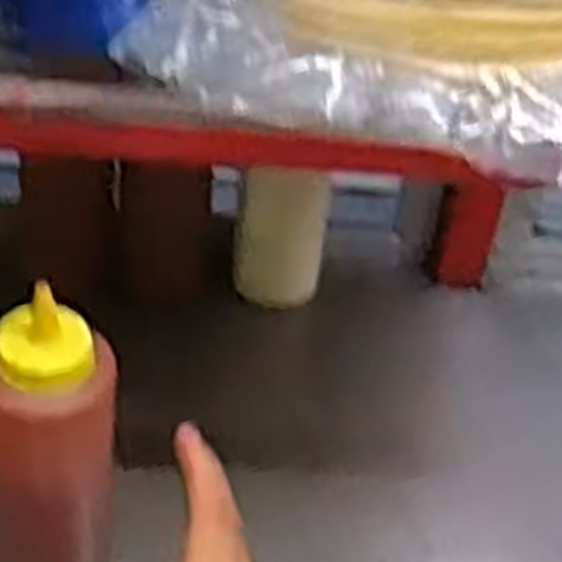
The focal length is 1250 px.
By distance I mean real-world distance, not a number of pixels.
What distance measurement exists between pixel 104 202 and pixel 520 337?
30.3 cm

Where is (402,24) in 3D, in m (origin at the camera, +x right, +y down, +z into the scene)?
(0.050, -0.106, 0.511)

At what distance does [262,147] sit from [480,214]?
0.405 m

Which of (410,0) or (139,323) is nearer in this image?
(410,0)

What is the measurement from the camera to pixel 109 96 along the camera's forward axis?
1.627 feet

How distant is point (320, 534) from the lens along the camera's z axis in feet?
2.324

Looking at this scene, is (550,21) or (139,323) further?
(139,323)

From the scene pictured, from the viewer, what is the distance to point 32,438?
538 mm

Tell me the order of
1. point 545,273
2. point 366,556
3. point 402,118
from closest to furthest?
point 402,118 → point 366,556 → point 545,273

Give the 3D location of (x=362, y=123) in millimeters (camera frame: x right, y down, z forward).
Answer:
(32, -61, 486)

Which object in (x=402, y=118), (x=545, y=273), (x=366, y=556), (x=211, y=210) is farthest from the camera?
(x=545, y=273)

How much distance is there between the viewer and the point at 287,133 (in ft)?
1.601

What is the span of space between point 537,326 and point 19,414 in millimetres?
459

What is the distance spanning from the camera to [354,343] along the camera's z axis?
2.804 feet

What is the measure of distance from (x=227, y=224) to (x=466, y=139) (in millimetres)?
359

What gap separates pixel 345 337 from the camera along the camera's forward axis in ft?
2.822

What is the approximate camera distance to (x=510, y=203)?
2.924ft

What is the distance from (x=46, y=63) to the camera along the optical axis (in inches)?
19.52

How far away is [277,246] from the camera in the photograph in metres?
0.835

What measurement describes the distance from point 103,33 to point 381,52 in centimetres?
11.2

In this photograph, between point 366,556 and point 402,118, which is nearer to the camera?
point 402,118

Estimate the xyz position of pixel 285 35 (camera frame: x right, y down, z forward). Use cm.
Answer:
(0.2, -9.9, 50.3)

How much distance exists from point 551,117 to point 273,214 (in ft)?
1.138
